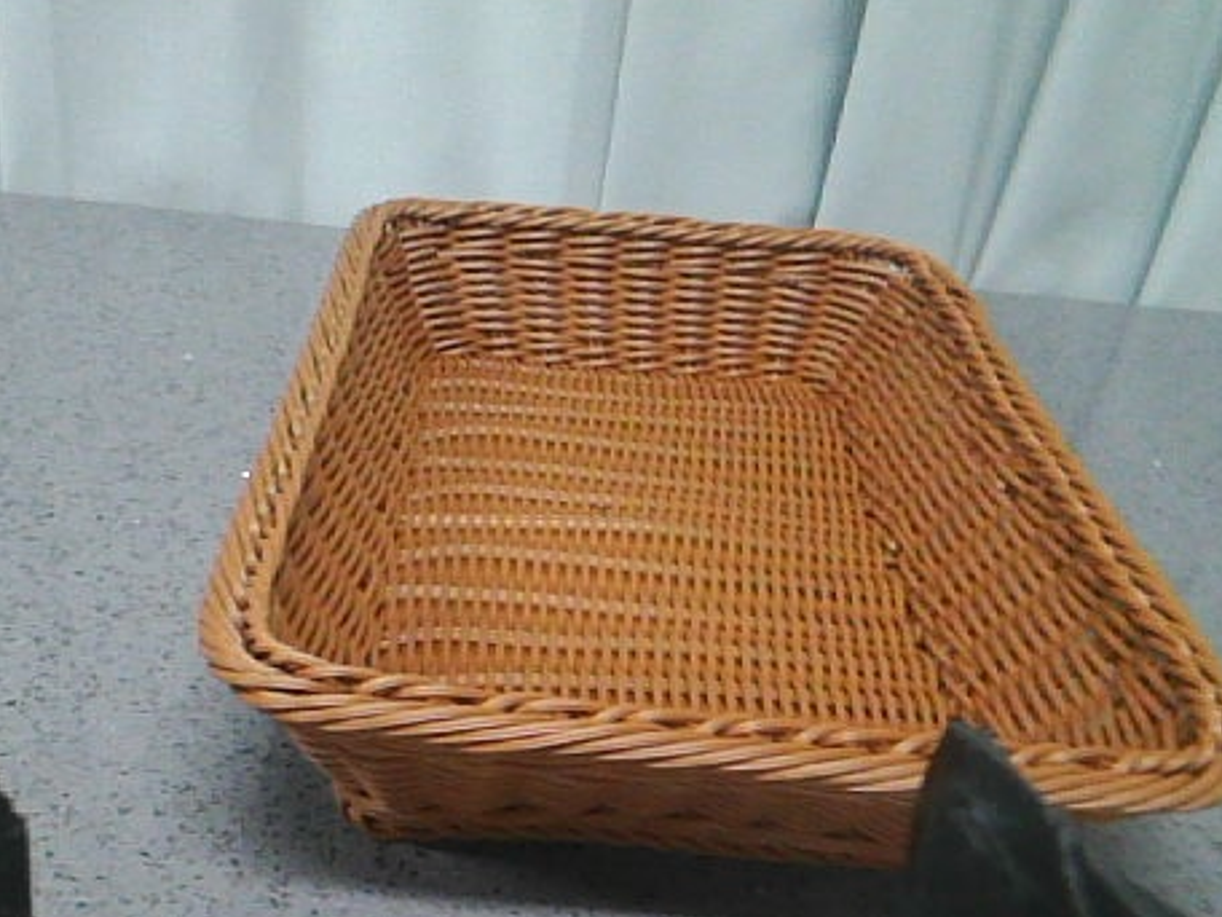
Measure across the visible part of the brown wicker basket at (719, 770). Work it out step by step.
Real size ≈ 24.1 cm
Edges: (237, 509), (1147, 561)
Size in the image = √((1147 - 237)² + (561 - 509)²) = 911 px
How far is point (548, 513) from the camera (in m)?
0.453
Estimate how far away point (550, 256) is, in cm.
54.4
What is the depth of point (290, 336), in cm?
58.2
